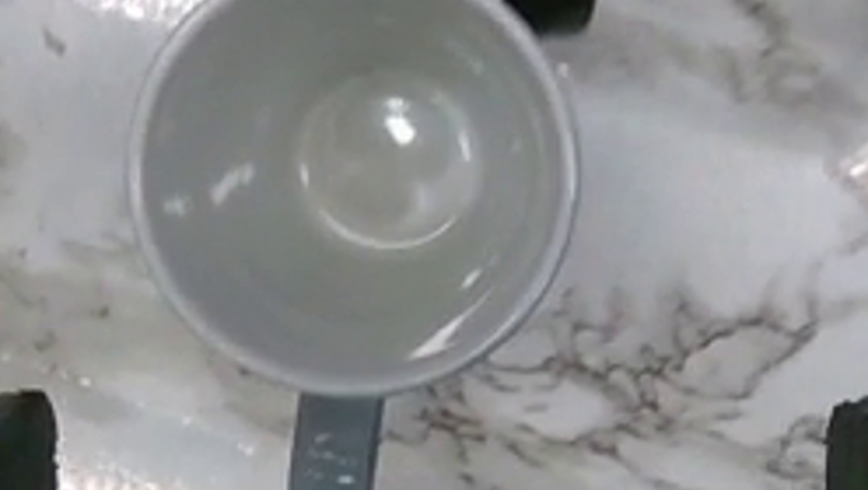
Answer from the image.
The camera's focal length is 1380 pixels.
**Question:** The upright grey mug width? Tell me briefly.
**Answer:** Roughly 6.7 centimeters.

